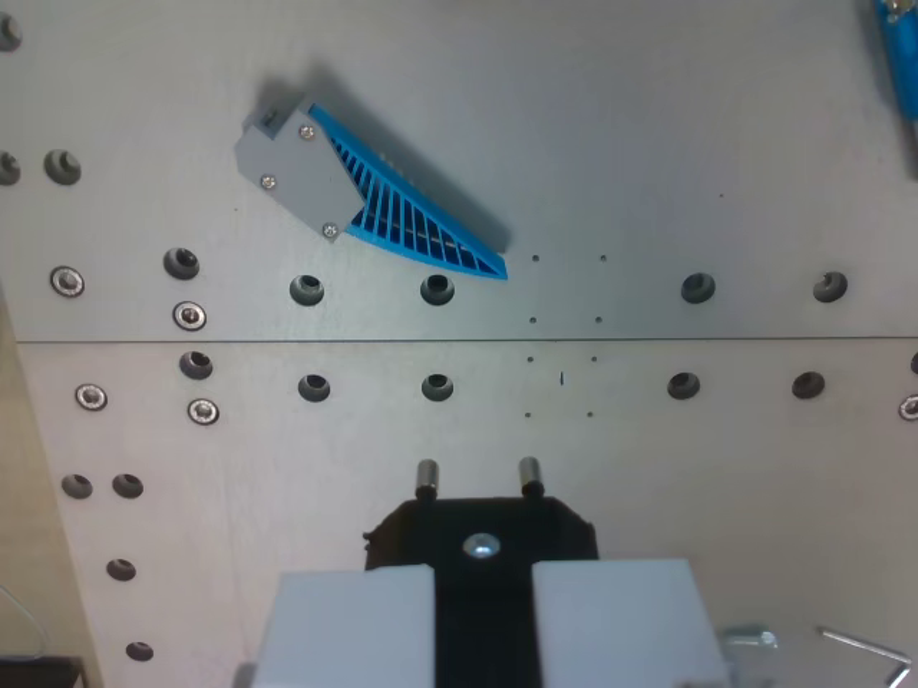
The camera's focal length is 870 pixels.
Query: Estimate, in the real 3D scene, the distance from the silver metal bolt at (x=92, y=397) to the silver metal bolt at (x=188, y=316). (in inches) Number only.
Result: 3.1
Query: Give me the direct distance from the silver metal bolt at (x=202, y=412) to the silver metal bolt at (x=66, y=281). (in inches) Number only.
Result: 4.0
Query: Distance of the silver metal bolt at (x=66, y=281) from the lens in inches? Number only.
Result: 18.3
